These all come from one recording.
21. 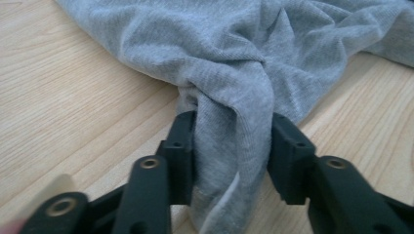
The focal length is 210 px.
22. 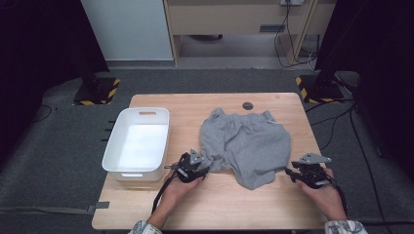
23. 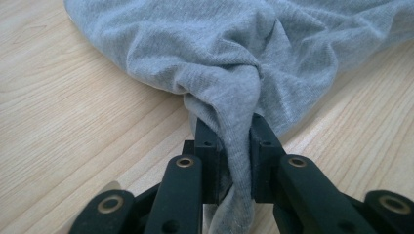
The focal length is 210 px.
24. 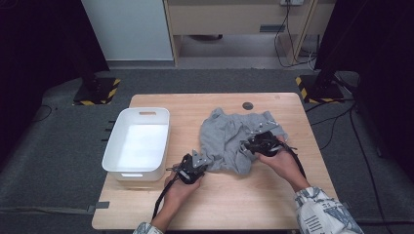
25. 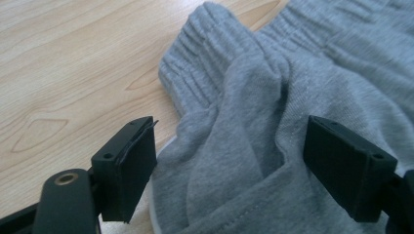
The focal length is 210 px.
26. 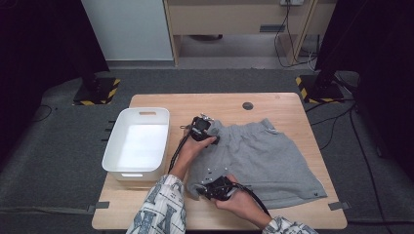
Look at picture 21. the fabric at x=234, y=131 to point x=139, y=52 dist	6 centimeters
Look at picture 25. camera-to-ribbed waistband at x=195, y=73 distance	12 centimeters
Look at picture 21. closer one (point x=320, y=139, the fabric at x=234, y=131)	The fabric at x=234, y=131
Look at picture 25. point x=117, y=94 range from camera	13 centimeters
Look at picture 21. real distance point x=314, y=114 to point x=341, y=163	6 centimeters
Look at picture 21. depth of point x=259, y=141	8 centimeters
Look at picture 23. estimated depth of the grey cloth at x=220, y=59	9 centimeters
